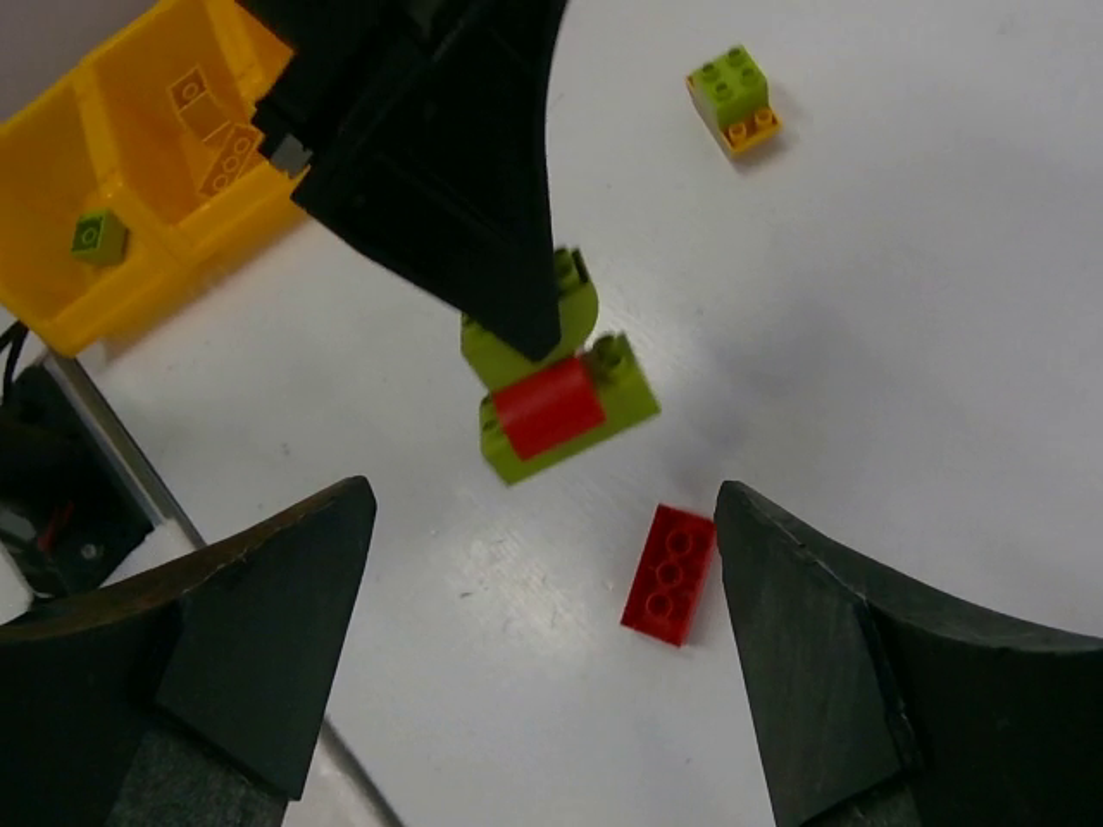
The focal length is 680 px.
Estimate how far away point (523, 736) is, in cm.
35.6
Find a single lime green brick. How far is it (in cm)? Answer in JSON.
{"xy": [99, 236], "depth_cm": 53.1}
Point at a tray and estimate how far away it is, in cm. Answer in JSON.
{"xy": [155, 69], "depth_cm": 51.2}
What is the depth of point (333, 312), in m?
0.468
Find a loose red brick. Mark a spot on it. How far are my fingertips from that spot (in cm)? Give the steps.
Where the fingertips would meet: pixel (540, 494), depth ~ 14.9 cm
Loose red brick: pixel (669, 572), depth ~ 33.7 cm
Ahead = object depth - fingertip depth = 33.7 - 14.9 = 18.8 cm
Right of the fingertips ~ 5.8 cm
Down from the fingertips ~ 6.3 cm
Distance = sqrt(ahead**2 + right**2 + down**2) = sqrt(18.8**2 + 5.8**2 + 6.3**2) = 20.7 cm
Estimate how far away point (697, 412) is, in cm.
37.2
